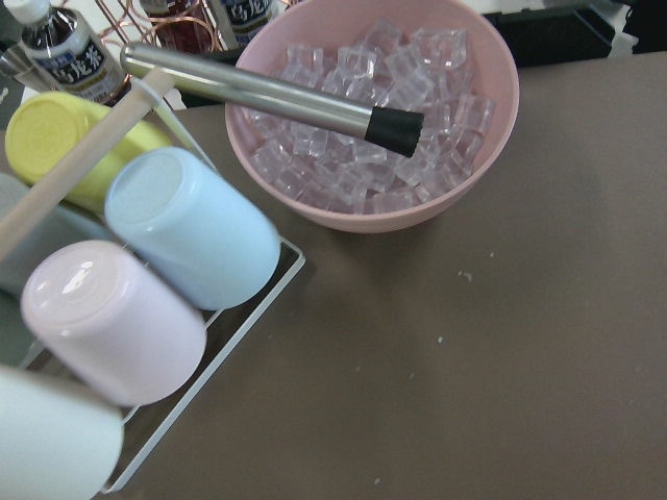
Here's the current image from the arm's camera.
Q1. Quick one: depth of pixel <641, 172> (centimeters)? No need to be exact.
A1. 38 cm

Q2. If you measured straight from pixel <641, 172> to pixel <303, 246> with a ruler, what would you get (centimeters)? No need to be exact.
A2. 27 cm

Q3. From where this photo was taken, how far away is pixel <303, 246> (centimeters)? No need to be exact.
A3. 40 cm

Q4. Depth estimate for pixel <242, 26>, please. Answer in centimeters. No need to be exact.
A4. 46 cm

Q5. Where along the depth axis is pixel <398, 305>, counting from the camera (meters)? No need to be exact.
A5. 0.37 m

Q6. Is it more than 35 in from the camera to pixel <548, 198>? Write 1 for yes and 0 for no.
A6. 0

